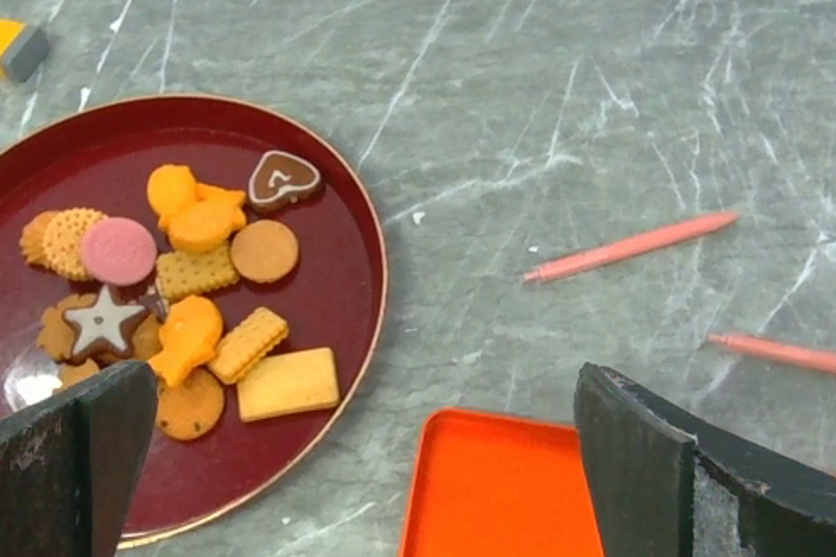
Prompt: Hey, how wide's the orange cookie located at [266, 242] (mm)?
Response: Roughly 41 millimetres.

Prompt: Can you tell how far the orange cookie located at [266, 242] is from the camera (mm)?
Response: Roughly 454 millimetres.

